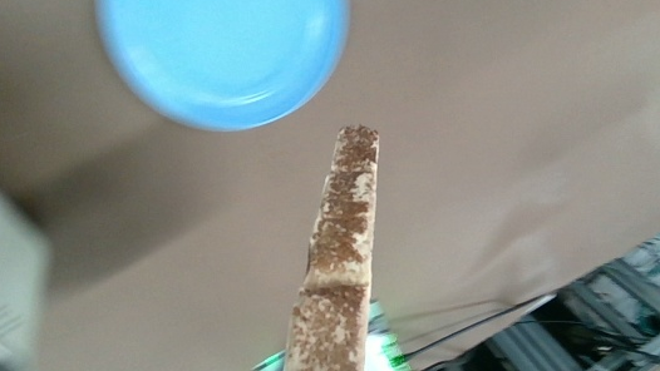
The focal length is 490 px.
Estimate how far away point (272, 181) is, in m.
0.541
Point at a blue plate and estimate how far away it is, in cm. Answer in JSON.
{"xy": [225, 5], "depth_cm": 42.1}
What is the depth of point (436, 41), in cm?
53.1
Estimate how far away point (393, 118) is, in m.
0.561
